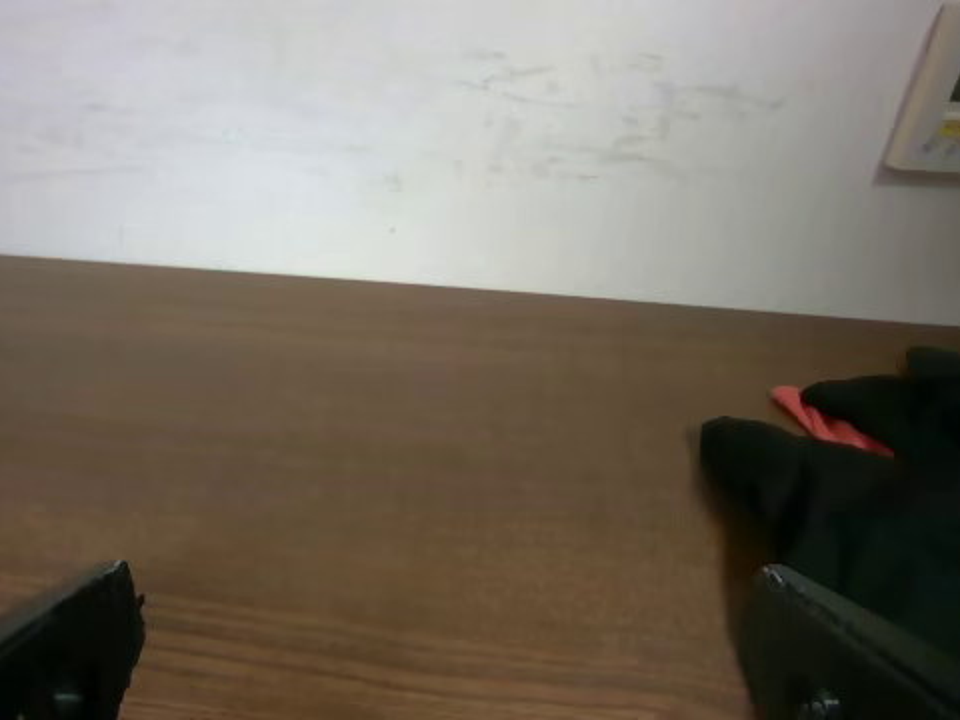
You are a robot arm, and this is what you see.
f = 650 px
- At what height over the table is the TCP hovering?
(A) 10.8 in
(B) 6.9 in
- (B) 6.9 in
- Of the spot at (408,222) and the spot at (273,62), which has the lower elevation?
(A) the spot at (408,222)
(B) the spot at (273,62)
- (A) the spot at (408,222)
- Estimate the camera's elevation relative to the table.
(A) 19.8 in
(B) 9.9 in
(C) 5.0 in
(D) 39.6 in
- (B) 9.9 in
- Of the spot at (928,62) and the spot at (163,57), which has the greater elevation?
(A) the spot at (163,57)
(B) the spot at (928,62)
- (B) the spot at (928,62)
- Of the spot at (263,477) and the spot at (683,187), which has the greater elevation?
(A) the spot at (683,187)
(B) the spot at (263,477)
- (A) the spot at (683,187)
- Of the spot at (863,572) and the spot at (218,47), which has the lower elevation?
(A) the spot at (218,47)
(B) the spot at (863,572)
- (B) the spot at (863,572)
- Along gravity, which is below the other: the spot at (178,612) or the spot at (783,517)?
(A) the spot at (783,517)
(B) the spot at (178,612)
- (B) the spot at (178,612)
